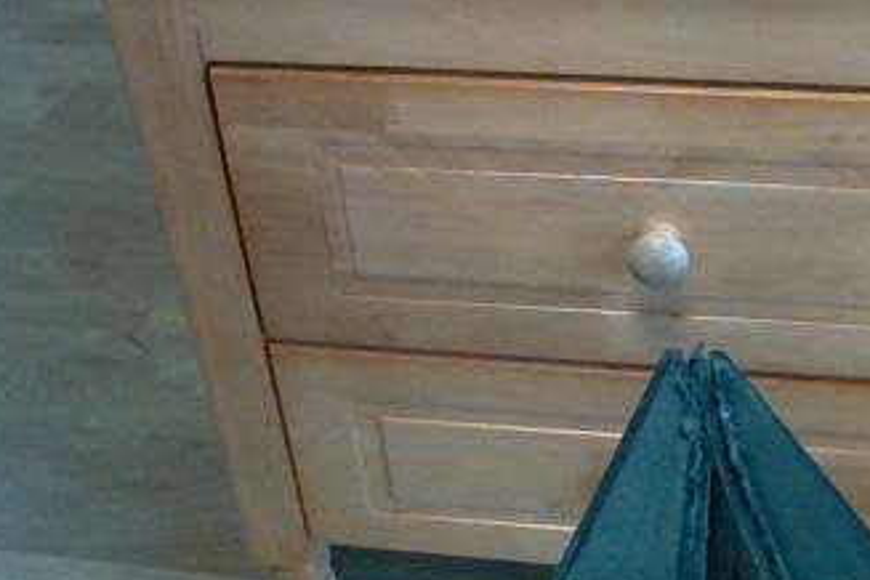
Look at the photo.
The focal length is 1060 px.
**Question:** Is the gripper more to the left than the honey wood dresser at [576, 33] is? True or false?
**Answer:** False

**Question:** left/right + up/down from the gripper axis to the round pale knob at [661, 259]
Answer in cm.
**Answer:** 2.3 centimetres right / 18.8 centimetres down

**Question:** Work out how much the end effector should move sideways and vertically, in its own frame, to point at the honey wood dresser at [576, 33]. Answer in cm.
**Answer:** 1.1 centimetres left / 9.7 centimetres down

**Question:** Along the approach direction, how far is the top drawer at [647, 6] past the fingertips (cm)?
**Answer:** 28.7 centimetres

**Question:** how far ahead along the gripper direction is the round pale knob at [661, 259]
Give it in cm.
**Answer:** 27.1 centimetres

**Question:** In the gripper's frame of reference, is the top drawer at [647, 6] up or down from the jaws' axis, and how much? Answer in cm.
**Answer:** 8.4 centimetres down

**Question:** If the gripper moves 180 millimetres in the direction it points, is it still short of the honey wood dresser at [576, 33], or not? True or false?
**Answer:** True

